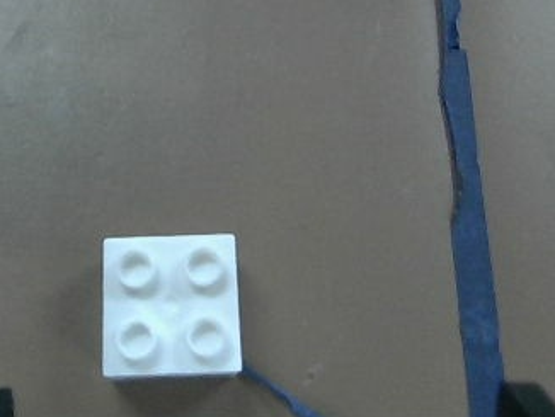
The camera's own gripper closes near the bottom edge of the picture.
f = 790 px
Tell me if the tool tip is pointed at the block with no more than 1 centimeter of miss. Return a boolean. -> False
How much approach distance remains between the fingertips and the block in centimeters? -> Approximately 2.4 centimeters.
